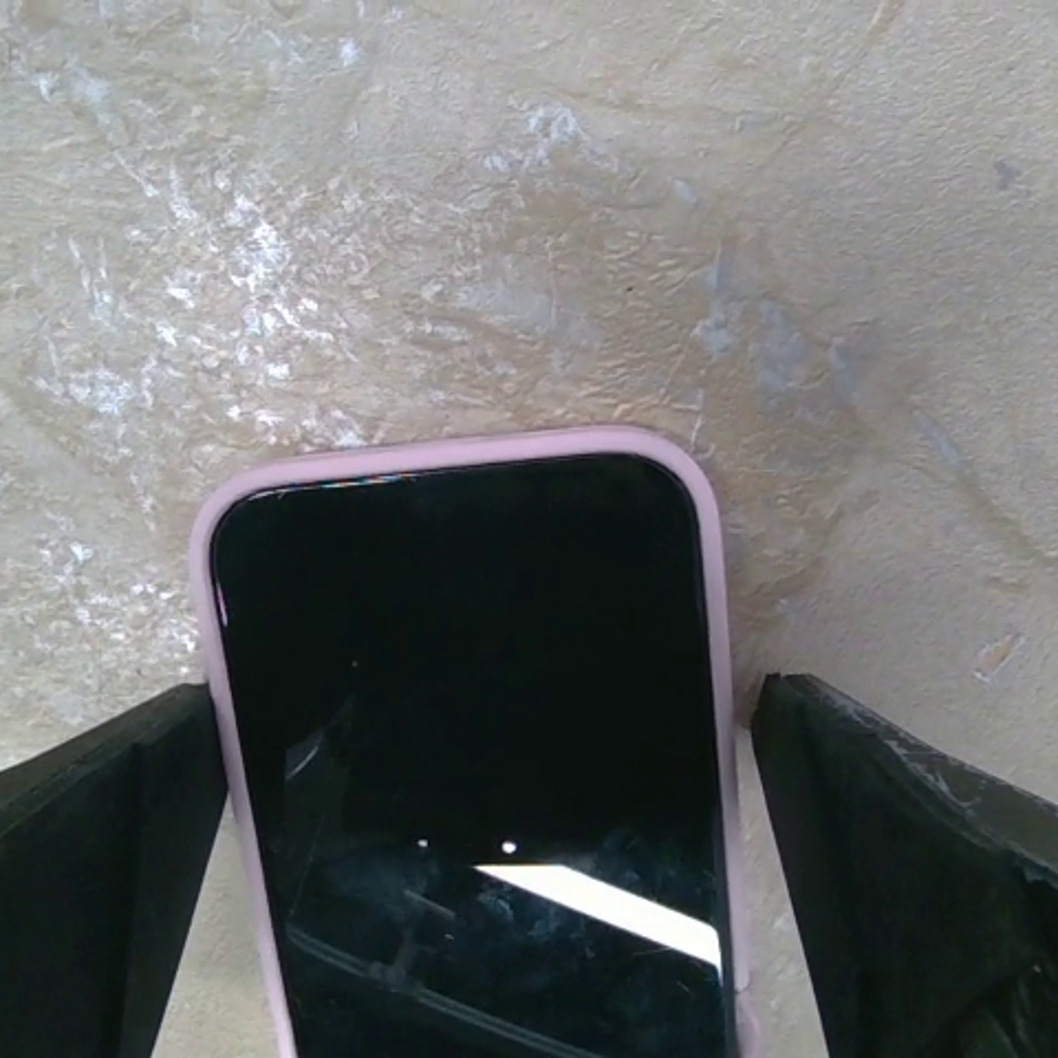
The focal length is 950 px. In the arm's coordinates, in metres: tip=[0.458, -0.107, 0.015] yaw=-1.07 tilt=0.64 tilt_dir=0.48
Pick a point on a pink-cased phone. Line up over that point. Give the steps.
Pink-cased phone: at (355, 463)
Going straight down, the gripper lands at: (498, 698)
Offset right in the picture ≈ -0.019 m
Offset up in the picture ≈ 0.038 m
Picture right, in the arm's axes = (cos(yaw), sin(yaw)) = (cos(-1.07), sin(-1.07)) = (0.480, -0.877)
Picture up, in the arm's axes = (-sin(yaw), cos(yaw)) = (0.877, 0.480)
Move = offset right × picture right + offset up × picture up = -0.019 × (0.480, -0.877) + 0.038 × (0.877, 0.480) = (0.024, 0.035) m
New position = tip + move = (0.458, -0.107) + (0.024, 0.035) = (0.482, -0.072) m
Distance to move = √(0.024² + 0.035²) = 0.042 m
Lined up before the move (within 0.02 m)? 0.042 ≥ 0.02, so no
